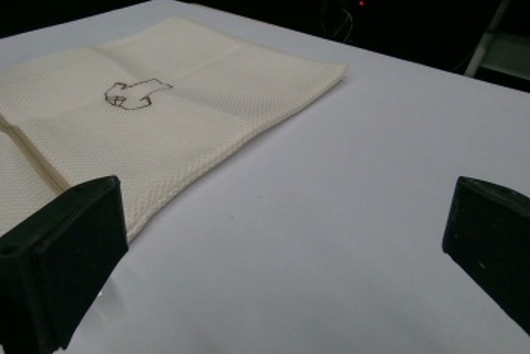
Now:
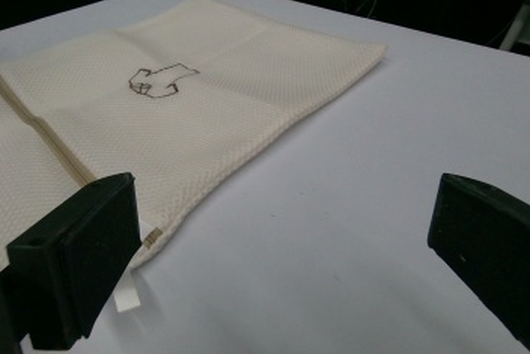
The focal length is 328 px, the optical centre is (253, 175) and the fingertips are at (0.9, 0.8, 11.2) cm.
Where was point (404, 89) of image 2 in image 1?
[361, 105]
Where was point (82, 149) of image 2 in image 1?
[55, 156]
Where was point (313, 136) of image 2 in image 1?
[275, 146]
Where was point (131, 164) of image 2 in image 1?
[102, 170]
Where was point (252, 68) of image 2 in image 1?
[222, 84]
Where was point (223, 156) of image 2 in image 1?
[188, 162]
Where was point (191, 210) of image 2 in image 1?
[157, 211]
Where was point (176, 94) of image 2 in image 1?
[150, 106]
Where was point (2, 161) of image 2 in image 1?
out of view
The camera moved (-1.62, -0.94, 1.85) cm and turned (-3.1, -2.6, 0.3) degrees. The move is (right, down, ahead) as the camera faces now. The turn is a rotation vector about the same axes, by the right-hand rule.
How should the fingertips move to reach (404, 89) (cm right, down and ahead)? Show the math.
Match in image 1: (361, 105)
Lens distortion: small
Without the rotation = (361, 105) rotated by (3.1, 2.6, -0.3) degrees = (379, 84)
Parallax in x = 379 - 404 = -25 px
Pixels from centre = 379 - 253 = 126 px
Depth = (focal length × move right - pixels from centre × move ahead) / parallax = (328 × (-1.62) - 126 × 1.85) / (-25) = (-531.36 - 233.1) / (-25) = -764.46 / (-25) = 30.6 cm
Right of the camera = (x - centre x) × depth / focal length = (404 - 253) × 30.6 / 328 = 14.1 cm
Down from the camera = (y - centre y) × depth / focal length = (89 - 175) × 30.6 / 328 = -8.0 cm
From the fingertips = (right, down, depth) - fingertips = (14.1, -8.0, 30.6) - (0.9, 0.8, 11.2) = (13.2, -8.8, 19.4) cm
Between the fingers? no
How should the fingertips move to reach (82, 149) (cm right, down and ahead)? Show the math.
Match in image 1: (55, 156)
Lens distortion: small
Without the rotation = (55, 156) rotated by (3.1, 2.6, -0.3) degrees = (74, 140)
Parallax in y = 140 - 149 = -9 px, too small to triangulate
Depth ≈ 24.8 cm
Right of the camera = (x - centre x) × depth / focal length = (82 - 253) × 24.8 / 328 = -12.9 cm
Down from the camera = (y - centre y) × depth / focal length = (149 - 175) × 24.8 / 328 = -2.0 cm
From the fingertips = (right, down, depth) - fingertips = (-12.9, -2.0, 24.8) - (0.9, 0.8, 11.2) = (-13.8, -2.8, 13.6) cm
Between the fingers? no
